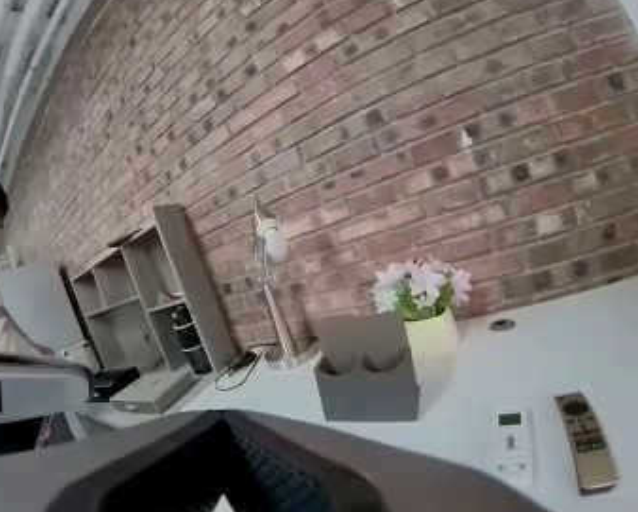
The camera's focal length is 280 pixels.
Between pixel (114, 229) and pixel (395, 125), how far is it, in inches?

48.8

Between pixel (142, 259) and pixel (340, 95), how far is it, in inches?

35.4

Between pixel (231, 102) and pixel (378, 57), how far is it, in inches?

17.0

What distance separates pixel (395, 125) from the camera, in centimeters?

67.6

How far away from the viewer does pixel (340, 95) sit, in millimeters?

694

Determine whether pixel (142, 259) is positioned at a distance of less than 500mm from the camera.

nope

